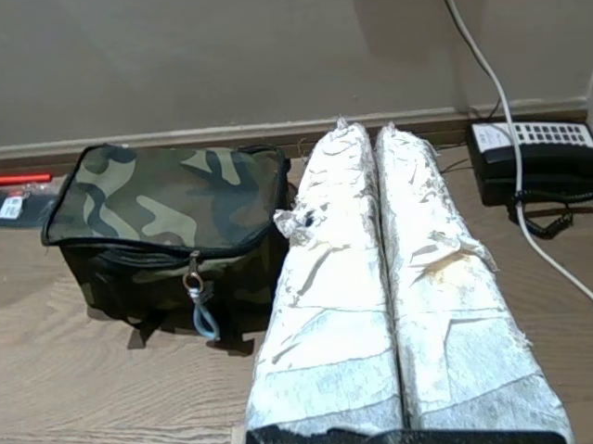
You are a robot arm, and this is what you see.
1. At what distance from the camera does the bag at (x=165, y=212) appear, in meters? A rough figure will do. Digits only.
0.81
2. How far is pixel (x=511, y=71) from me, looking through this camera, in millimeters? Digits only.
974
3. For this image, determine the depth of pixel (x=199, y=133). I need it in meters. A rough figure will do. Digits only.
1.08
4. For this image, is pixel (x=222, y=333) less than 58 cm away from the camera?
No
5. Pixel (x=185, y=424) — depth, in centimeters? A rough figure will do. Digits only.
80
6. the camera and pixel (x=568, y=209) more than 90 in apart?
No
